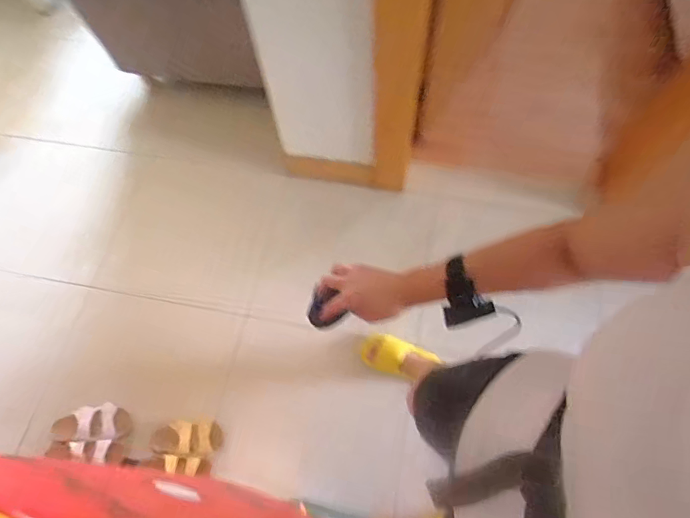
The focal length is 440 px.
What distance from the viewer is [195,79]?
5.584ft

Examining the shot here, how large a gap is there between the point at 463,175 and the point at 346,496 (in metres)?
1.227

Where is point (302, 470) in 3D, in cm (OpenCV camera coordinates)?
(-11.6, 58.4, 120.7)

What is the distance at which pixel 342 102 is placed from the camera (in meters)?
1.592

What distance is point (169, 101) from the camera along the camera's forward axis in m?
1.724

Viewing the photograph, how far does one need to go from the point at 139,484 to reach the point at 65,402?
1266 millimetres

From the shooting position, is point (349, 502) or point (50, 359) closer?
point (349, 502)

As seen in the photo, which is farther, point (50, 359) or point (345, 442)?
point (50, 359)

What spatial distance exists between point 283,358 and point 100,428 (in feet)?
1.927

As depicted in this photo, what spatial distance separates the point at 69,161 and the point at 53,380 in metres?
0.910

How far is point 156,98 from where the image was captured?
1.747 m

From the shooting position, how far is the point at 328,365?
1.418 metres

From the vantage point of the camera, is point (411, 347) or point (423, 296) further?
point (411, 347)

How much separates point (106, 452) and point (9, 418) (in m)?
0.351

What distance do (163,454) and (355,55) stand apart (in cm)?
138.7

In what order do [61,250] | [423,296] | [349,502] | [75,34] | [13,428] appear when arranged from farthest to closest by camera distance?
[75,34], [61,250], [13,428], [349,502], [423,296]

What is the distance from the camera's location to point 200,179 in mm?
1753

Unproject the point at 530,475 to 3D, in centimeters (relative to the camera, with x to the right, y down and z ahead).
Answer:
(16.2, 18.9, 38.2)

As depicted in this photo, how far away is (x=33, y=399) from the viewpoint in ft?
4.621

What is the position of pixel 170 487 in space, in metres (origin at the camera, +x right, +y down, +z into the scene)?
(-0.166, 0.217, 0.416)

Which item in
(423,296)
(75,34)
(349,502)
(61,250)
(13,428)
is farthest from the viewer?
(75,34)

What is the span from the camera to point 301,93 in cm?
148.6

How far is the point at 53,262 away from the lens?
1.671 metres
